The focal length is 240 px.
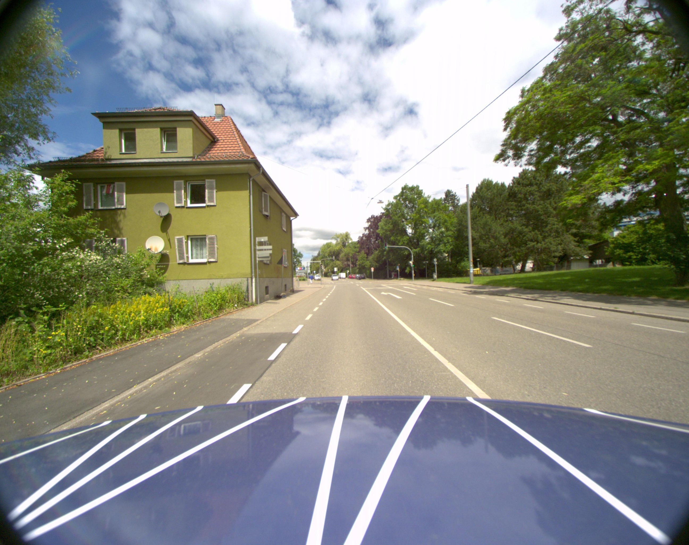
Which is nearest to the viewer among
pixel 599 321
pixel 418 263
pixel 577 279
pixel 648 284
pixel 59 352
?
pixel 59 352

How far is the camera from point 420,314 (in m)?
9.24

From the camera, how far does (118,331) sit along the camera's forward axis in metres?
5.44

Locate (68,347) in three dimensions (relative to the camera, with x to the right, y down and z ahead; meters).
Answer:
(-5.01, 1.31, 4.37)

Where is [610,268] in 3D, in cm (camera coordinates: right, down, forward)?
(2476, -62, 2266)

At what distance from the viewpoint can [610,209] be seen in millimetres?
15446

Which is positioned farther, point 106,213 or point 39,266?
point 106,213

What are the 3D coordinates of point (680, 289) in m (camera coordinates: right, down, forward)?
(14.98, 0.62, 10.81)

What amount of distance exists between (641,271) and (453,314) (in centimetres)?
2104

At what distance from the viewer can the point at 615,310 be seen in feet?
29.0

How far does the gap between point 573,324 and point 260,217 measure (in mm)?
13856

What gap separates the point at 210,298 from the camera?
9197 mm

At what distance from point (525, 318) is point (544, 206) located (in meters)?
33.8

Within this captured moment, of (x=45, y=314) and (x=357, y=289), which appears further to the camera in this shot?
(x=357, y=289)

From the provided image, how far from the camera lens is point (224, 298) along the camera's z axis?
9.95 m

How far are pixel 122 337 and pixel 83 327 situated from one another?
912 mm

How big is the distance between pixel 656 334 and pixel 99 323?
1295cm

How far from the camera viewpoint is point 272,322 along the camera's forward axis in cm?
871

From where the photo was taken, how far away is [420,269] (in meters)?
52.4

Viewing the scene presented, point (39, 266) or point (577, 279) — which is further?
point (577, 279)

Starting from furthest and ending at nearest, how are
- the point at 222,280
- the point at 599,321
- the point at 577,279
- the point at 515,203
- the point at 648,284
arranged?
the point at 515,203 → the point at 577,279 → the point at 648,284 → the point at 222,280 → the point at 599,321

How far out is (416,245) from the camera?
2062 inches

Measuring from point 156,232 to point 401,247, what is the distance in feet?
137
